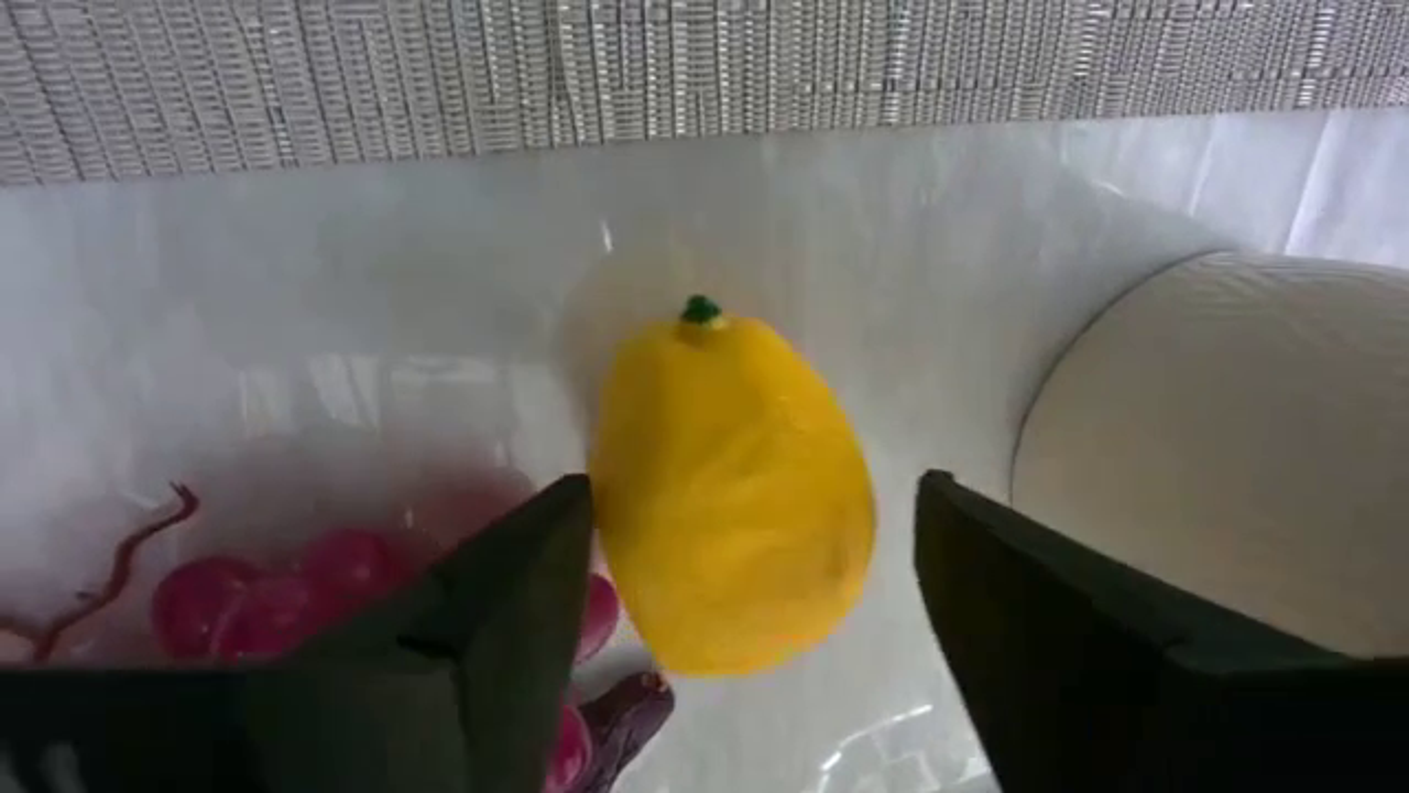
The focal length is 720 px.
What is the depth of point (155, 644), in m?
0.13
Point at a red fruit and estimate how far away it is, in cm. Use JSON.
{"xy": [199, 591], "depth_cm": 12.1}
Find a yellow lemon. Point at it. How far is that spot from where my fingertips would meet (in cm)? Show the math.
Where the fingertips would meet: at (768, 511), depth ~ 10.9 cm
Yellow lemon: at (732, 483), depth ~ 10.1 cm
Forward = object depth - fingertip depth = 10.1 - 10.9 = -0.8 cm
Right of the fingertips ~ -0.6 cm
Down from the fingertips ~ -0.5 cm
Distance = sqrt(forward**2 + right**2 + down**2) = sqrt((-0.8)**2 + (-0.6)**2 + (-0.5)**2) = 1.1 cm
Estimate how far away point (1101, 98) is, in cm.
14.6
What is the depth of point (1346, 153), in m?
0.17
